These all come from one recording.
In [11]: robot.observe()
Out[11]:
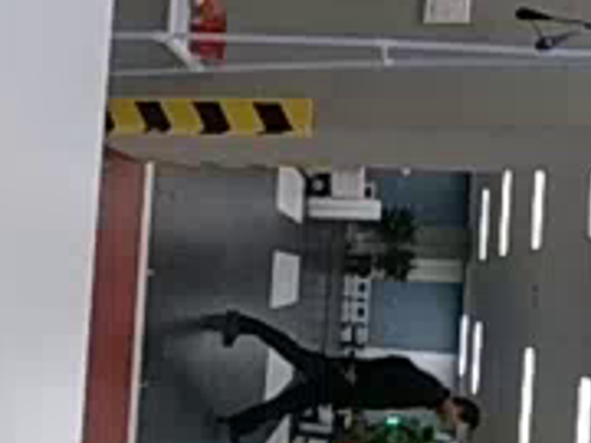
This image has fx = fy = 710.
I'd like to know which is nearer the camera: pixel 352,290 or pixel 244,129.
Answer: pixel 244,129
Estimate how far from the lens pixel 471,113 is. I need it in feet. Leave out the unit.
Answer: 6.8
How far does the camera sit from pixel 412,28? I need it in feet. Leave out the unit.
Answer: 6.9
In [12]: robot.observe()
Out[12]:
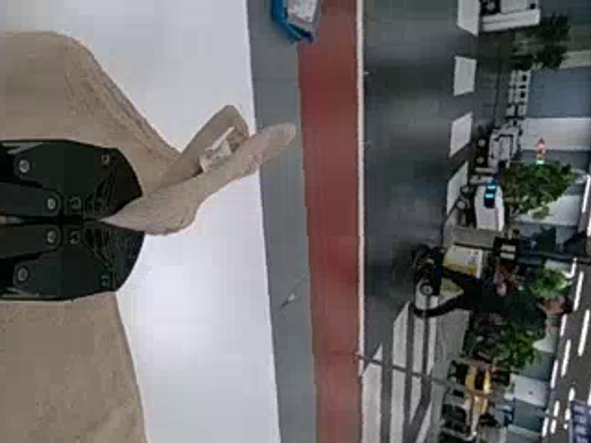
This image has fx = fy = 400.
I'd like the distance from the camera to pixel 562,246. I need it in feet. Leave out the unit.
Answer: 19.0
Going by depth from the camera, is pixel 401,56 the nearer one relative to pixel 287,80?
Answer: No
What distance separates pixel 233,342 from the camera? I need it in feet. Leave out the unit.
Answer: 1.9
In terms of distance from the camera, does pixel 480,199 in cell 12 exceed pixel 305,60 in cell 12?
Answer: Yes
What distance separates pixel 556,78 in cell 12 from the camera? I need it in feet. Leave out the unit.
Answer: 38.2
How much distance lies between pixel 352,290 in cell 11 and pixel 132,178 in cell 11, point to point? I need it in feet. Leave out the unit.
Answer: 32.4
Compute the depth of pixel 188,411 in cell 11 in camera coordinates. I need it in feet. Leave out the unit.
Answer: 13.6
